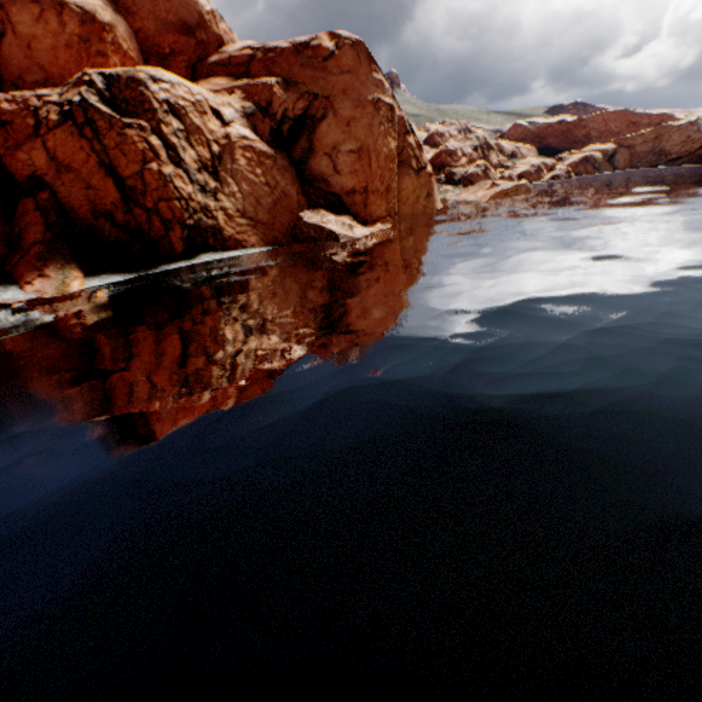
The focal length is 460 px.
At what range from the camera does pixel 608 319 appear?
672 inches

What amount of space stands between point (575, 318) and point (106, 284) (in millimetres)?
33561

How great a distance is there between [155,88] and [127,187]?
349 inches

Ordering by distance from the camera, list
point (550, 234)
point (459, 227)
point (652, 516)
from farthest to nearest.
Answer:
point (459, 227)
point (550, 234)
point (652, 516)

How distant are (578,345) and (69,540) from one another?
15.3 meters

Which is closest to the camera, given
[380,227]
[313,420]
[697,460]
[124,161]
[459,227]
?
[697,460]

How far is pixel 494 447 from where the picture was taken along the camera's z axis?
34.0 feet

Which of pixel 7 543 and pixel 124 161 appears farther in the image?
pixel 124 161

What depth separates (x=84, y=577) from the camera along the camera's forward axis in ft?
27.2

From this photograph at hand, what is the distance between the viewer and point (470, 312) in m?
19.8

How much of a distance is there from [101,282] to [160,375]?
23708 mm

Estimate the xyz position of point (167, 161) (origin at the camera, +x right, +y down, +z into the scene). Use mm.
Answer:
(-15682, -16149, 41067)

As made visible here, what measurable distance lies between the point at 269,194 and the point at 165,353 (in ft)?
101

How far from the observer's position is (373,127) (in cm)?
5089

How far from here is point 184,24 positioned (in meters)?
51.7

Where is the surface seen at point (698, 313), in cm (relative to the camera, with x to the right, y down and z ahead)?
(1299, -136, 1654)

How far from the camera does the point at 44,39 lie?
43673 mm

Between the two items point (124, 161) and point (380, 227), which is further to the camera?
point (380, 227)

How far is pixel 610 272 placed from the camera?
2315 centimetres

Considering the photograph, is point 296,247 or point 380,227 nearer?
point 296,247

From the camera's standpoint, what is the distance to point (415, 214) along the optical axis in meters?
58.1

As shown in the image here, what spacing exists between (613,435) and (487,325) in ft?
27.6

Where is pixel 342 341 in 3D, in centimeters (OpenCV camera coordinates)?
(-31, -36, 1828)
